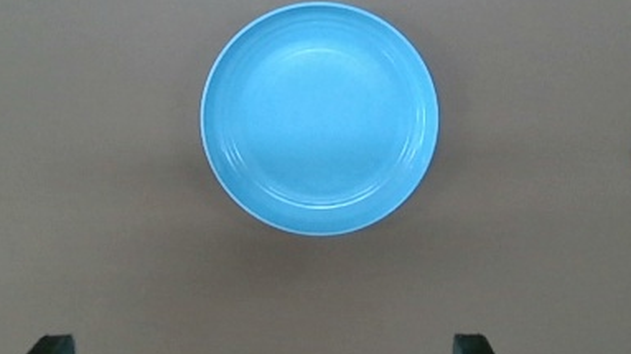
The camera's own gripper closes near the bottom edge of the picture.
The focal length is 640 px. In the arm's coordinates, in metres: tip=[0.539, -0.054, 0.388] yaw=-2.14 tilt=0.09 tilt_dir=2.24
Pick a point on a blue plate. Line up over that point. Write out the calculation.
Blue plate: at (318, 117)
Where the gripper would land: (308, 100)
Gap right in the picture ≈ 0.008 m
Gap up in the picture ≈ -0.015 m
Picture right, in the arm's axes = (cos(yaw), sin(yaw)) = (cos(-2.14), sin(-2.14)) = (-0.539, -0.842)
Picture up, in the arm's axes = (-sin(yaw), cos(yaw)) = (0.842, -0.539)
Move = gap right × picture right + gap up × picture up = 0.008 × (-0.539, -0.842) + (-0.015) × (0.842, -0.539) = (-0.017, 0.001) m
Target = tip + move = (0.539, -0.054) + (-0.017, 0.001) = (0.522, -0.053) m
Distance to move = √((-0.017)² + 0.001²) = 0.017 m
Lined up to begin with (within 0.02 m)? 0.017 < 0.02, so yes
